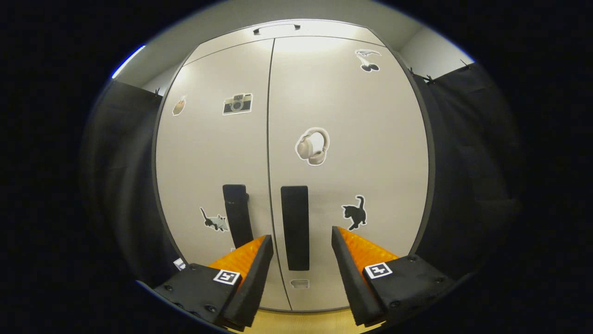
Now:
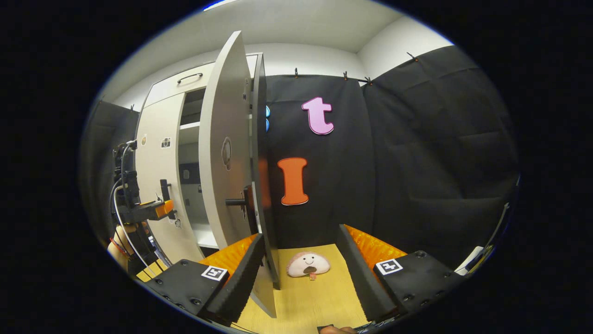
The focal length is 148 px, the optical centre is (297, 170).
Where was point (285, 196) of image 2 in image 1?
hidden
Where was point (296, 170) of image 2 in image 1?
hidden
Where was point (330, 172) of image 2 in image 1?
hidden
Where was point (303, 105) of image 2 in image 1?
hidden
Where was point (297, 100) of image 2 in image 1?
hidden
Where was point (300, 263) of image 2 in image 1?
hidden
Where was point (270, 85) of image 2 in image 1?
hidden
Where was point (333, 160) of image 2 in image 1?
hidden
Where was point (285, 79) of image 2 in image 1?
hidden
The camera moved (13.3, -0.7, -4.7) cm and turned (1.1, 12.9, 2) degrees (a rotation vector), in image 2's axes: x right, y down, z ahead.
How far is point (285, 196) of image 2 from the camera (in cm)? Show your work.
Match in image 1: hidden, so can't triangulate
Depth by eye ≈ 38.4 cm
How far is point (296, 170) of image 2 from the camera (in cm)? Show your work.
Match in image 1: hidden, so can't triangulate
Depth by eye ≈ 38.5 cm
